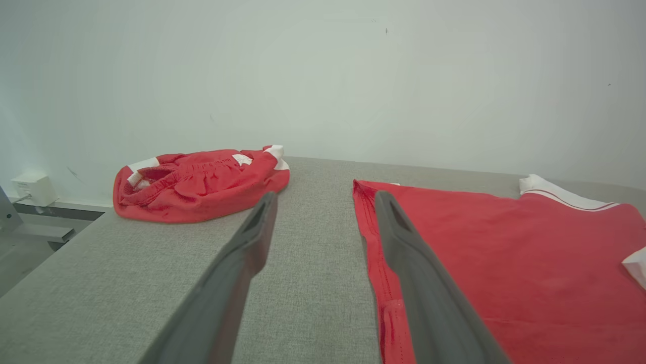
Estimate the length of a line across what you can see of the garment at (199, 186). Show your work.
Real size ~ 24.9 cm
Opposite edges: (113, 194), (289, 179)
Size in pixels = sqrt((289 - 113)**2 + (194 - 179)**2) = 177 px
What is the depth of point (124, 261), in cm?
24.8
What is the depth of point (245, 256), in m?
0.076
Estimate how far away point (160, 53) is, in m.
0.565
